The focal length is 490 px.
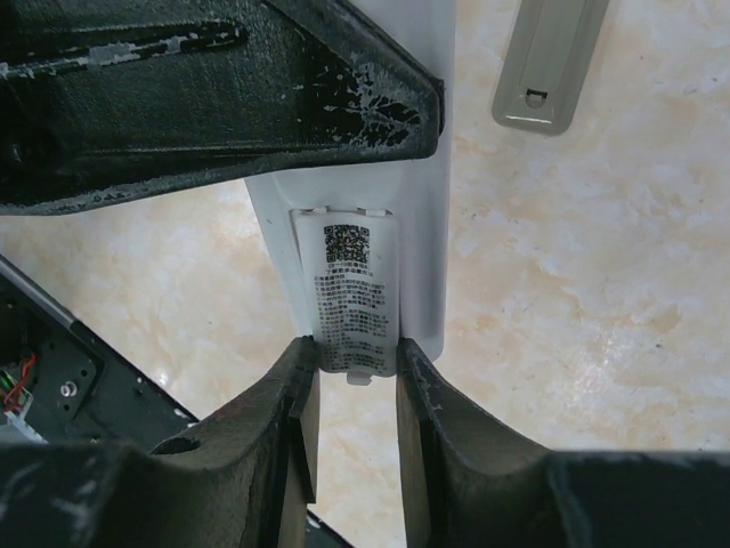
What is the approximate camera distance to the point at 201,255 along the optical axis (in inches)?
15.63

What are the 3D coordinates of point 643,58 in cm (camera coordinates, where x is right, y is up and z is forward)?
(17.1, 13.2, 29.8)

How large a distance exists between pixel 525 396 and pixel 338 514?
17.7 centimetres

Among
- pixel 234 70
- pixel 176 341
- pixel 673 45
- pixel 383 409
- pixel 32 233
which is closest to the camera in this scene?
pixel 234 70

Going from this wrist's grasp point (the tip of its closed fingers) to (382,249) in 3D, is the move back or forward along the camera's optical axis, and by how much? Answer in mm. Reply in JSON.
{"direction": "back", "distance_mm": 32}

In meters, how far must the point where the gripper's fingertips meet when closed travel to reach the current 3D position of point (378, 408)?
0.235

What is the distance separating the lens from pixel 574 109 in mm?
298

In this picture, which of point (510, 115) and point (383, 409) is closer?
point (510, 115)

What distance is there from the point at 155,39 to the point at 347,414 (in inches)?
13.23

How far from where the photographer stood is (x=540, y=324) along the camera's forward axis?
1.088 feet

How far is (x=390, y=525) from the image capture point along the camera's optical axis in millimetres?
378

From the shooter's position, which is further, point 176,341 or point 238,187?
point 176,341

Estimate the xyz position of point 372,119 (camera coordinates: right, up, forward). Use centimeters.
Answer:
(0.1, 2.6, 8.2)

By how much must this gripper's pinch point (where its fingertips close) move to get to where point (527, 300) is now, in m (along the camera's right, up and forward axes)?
(0.112, 0.003, 0.183)

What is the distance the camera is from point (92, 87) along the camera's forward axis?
0.081m

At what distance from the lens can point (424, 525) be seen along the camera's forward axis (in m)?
0.076

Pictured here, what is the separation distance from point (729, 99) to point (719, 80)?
0.043 feet

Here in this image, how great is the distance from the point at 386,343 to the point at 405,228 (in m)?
0.038

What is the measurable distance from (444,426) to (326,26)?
2.54 inches

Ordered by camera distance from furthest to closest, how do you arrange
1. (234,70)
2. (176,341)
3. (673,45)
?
(176,341) → (673,45) → (234,70)

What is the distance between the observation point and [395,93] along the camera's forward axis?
0.258ft

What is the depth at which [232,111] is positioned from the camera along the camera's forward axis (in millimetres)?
83

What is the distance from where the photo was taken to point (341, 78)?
0.254 ft

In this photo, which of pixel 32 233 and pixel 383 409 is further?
pixel 32 233

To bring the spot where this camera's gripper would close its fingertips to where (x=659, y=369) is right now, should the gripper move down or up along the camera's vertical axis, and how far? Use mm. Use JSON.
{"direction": "down", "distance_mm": 40}

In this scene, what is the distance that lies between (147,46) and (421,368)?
3.21 inches

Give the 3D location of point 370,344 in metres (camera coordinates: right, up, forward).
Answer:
(0.001, -0.020, 0.140)
